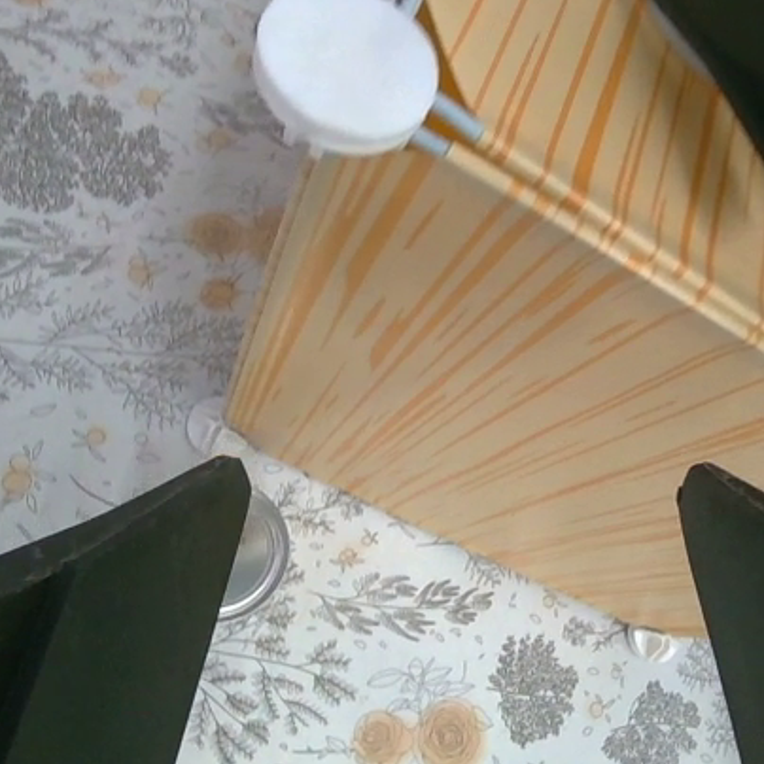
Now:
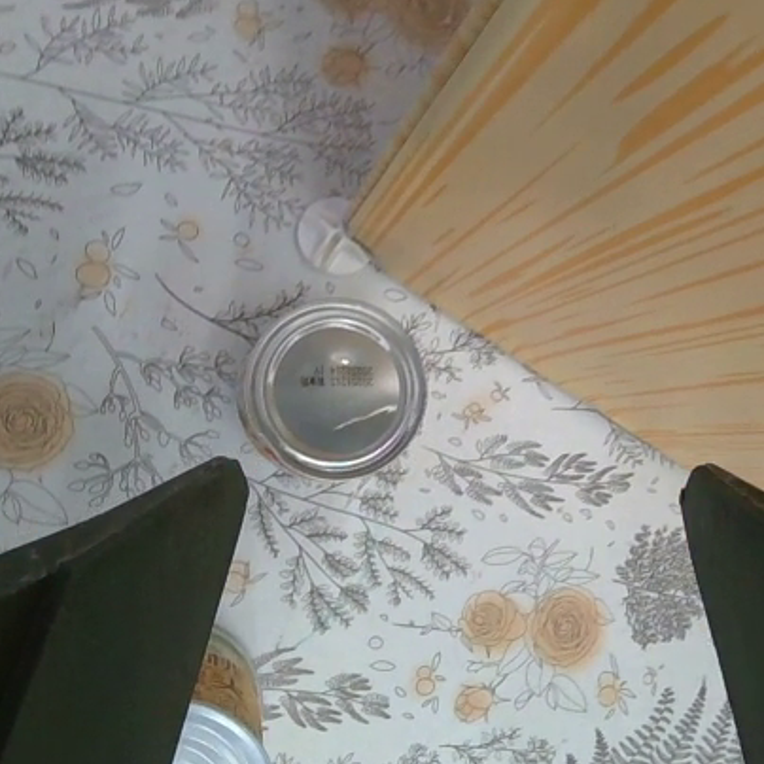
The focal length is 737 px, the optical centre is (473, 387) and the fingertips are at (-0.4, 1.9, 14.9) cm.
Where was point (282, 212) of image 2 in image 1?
[174, 413]
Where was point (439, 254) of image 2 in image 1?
[295, 434]
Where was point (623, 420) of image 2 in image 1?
[474, 548]
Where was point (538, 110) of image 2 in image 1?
[317, 343]
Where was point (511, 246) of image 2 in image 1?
[339, 426]
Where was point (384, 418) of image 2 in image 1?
[257, 570]
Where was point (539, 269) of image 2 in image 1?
[363, 439]
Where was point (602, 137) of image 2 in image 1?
[359, 357]
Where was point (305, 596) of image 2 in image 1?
[211, 736]
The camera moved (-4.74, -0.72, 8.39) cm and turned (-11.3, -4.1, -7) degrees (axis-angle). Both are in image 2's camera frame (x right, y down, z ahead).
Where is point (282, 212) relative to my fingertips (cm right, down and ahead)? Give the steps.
Same point in image 1: (174, 413)
Lens distortion: small
Corrected for the turn = (174, 413) rotated by (11.3, 4.1, 7) degrees = (237, 235)
Shift in x = 237 - 282 = -45 px
Pixels from centre = 237 - 473 = -236 px
Depth = (focal length * move right - pixels from centre * move ahead) / shift = (737 * (-4.74) - (-236) * 8.39) / (-45) = (-3493.38 - (-1980.04)) / (-45) = -1513.34 / (-45) = 33.6 cm
Right of the camera = (x - centre x) * depth / focal length = (282 - 473) * 33.6 / 737 = -8.7 cm
Down from the camera = (y - centre y) * depth / focal length = (212 - 387) * 33.6 / 737 = -8.0 cm
Offset = (right, down, depth) - fingertips = (-8.7, -8.0, 33.6) - (-0.4, 1.9, 14.9) = (-8.3, -9.9, 18.7) cm
Between the fingers? no
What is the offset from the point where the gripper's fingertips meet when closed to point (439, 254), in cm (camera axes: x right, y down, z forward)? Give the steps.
Same point in image 1: (295, 434)
Lens distortion: small
Corrected for the turn = (295, 434) rotated by (11.3, 4.1, 7) degrees = (353, 270)
Shift in x = 353 - 439 = -86 px
Pixels from centre = 353 - 473 = -120 px
Depth = (focal length * move right - pixels from centre * move ahead) / shift = (737 * (-4.74) - (-120) * 8.39) / (-86) = (-3493.38 - (-1006.8)) / (-86) = -2486.58 / (-86) = 28.9 cm
Right of the camera = (x - centre x) * depth / focal length = (439 - 473) * 28.9 / 737 = -1.3 cm
Down from the camera = (y - centre y) * depth / focal length = (254 - 387) * 28.9 / 737 = -5.2 cm
Offset = (right, down, depth) - fingertips = (-1.3, -5.2, 28.9) - (-0.4, 1.9, 14.9) = (-0.9, -7.1, 14.0) cm
Between the fingers? no
